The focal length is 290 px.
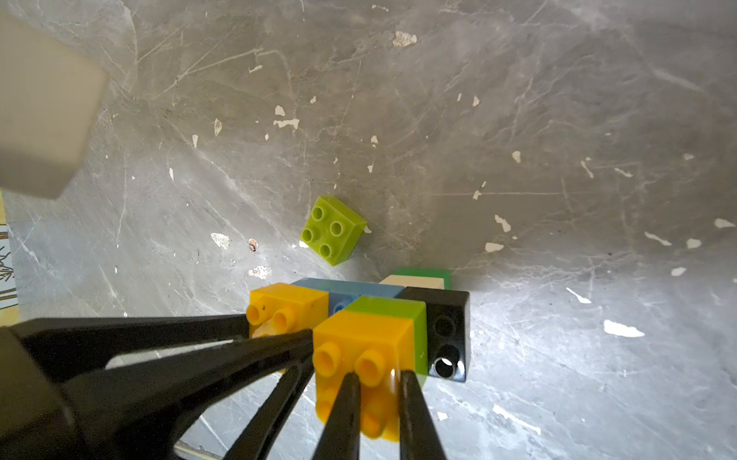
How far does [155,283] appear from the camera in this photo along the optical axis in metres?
0.269

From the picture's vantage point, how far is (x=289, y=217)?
20.5 centimetres

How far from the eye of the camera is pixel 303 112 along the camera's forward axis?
19.1cm

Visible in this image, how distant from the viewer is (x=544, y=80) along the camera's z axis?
0.138 meters

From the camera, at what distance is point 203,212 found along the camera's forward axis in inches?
9.27

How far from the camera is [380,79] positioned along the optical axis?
0.169 metres

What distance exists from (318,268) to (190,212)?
126 mm

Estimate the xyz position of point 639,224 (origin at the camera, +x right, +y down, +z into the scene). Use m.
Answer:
(0.125, -0.002, 0.131)

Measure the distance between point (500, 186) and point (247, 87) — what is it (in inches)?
7.11

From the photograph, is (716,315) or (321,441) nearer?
(321,441)

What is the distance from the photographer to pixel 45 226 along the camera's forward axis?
0.332m

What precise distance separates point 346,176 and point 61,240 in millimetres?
348

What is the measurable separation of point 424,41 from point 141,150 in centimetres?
25.0

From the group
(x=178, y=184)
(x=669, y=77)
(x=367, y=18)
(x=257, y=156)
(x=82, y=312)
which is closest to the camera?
(x=669, y=77)

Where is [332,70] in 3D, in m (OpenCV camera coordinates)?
(-0.022, -0.093, 0.180)

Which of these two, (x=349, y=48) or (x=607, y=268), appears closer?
(x=607, y=268)

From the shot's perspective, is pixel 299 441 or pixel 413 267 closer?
pixel 413 267

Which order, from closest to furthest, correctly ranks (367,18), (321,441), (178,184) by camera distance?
(321,441) → (367,18) → (178,184)

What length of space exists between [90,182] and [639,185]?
0.428 m

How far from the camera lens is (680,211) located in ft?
0.409

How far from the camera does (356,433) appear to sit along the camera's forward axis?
0.076 m

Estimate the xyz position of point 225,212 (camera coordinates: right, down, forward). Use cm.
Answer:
(-11.0, -1.3, 22.6)

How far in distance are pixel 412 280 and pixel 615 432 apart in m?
0.123
